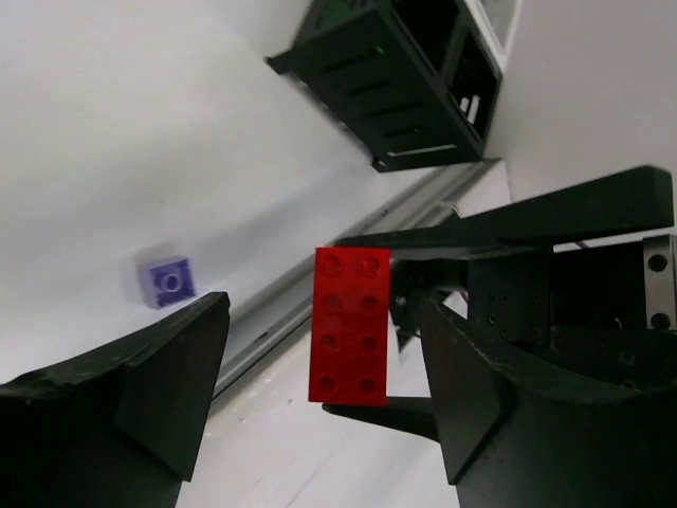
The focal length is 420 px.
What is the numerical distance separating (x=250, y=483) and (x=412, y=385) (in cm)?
27.0

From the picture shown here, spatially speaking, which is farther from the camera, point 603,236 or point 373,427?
point 373,427

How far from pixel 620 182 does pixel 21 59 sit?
12.62 inches

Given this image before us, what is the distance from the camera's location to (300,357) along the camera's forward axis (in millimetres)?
417

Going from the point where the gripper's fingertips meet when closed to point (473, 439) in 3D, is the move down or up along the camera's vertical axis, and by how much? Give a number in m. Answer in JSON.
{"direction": "down", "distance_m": 0.022}

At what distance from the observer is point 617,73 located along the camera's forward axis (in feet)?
1.888

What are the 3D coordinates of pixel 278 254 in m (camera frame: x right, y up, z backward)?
(-0.057, 0.003, -0.397)

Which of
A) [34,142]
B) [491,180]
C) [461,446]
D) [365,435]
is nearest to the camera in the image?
[461,446]

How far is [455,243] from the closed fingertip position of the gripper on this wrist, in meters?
0.061

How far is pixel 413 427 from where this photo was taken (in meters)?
0.162

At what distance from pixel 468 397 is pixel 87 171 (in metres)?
0.284

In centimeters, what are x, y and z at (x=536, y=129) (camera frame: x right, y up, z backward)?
(32.7, 21.1, -67.9)

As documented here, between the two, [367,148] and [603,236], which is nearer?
[603,236]

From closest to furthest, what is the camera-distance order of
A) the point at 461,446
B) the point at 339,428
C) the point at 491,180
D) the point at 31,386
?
the point at 31,386, the point at 461,446, the point at 339,428, the point at 491,180

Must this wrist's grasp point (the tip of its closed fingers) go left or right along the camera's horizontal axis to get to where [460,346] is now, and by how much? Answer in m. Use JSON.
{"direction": "right", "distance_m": 0.034}

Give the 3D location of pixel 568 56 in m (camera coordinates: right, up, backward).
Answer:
(0.337, 0.295, -0.602)

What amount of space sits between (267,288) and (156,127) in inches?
6.52

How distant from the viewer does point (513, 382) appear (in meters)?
0.072

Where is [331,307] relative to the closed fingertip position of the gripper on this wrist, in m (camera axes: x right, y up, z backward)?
(0.003, -0.004, -0.021)

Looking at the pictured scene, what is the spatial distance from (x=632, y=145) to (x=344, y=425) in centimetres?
57.0

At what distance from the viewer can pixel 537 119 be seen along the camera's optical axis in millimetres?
670

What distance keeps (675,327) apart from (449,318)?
0.089 meters

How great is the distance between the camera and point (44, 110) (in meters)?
0.257

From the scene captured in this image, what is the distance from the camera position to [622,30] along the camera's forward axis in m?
0.549

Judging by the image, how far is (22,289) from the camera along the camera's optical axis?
0.833 ft

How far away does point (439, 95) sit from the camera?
13.60 inches
